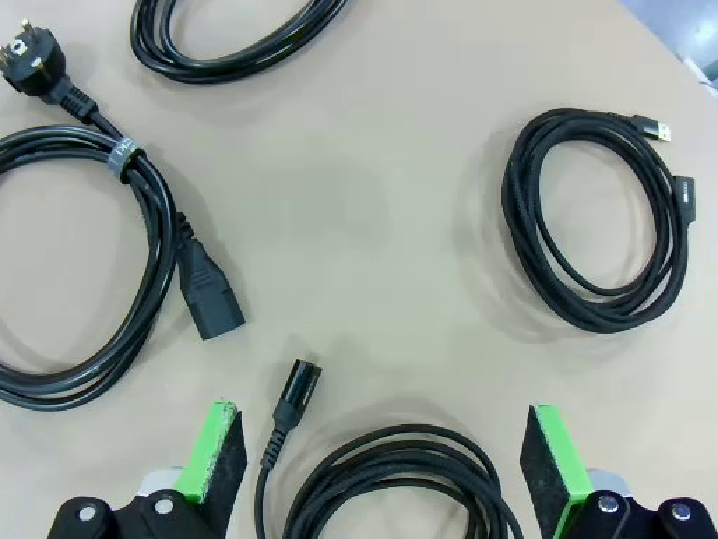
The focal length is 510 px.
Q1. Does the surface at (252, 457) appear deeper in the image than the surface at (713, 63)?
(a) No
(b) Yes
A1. a

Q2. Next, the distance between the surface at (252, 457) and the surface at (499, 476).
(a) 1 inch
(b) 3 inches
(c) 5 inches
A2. c

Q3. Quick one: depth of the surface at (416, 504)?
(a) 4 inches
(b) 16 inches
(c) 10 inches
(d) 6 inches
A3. c

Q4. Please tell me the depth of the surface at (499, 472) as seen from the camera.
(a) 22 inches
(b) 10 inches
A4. b

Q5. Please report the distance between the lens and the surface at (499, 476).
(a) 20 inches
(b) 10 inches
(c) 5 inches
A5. b

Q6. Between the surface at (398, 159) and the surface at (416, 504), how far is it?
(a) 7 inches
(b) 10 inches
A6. a

